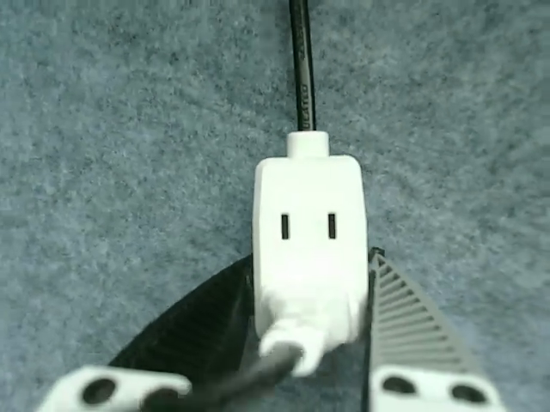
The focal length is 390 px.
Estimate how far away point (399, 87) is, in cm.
11.4
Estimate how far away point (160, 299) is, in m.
0.139
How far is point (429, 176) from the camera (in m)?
0.114
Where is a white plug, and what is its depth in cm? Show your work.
Pixel: (310, 214)
Edges: (253, 253), (367, 253)
Apparent span = 367 - 253 = 114 px
Physical span ≈ 2.9 cm
Distance = focal length * physical span / apparent span = 390 * 2.9 / 114 = 9.9 cm
